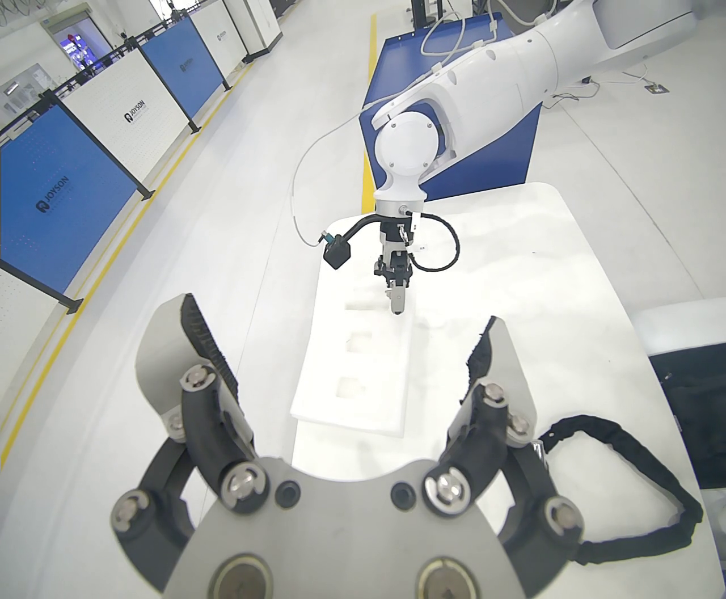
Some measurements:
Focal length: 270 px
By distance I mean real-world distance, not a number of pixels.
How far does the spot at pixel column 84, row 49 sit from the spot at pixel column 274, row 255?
447 centimeters
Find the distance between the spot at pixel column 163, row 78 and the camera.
309 centimeters
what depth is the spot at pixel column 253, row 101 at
354 centimeters
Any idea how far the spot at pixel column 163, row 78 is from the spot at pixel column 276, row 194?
273 centimeters
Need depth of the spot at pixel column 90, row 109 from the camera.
231 centimeters
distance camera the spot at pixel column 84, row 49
306 centimeters
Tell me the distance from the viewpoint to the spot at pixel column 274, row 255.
173 centimeters
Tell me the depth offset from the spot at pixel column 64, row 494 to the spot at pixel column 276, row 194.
87 centimeters
